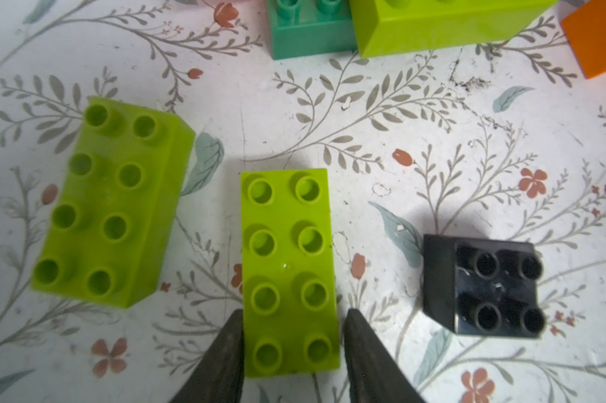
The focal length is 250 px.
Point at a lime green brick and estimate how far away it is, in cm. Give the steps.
Location: (292, 330)
Endpoints: (243, 274), (333, 271)
Size in pixels = sqrt((333 - 243)^2 + (274 - 271)^2) = 90 px
Actual size ≈ 3.0 cm
Distance = focal length * actual size / size in pixels = 250 * 3.0 / 90 = 8.3 cm
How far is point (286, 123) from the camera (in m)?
0.105
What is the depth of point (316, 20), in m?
0.096
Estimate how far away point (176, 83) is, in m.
0.104
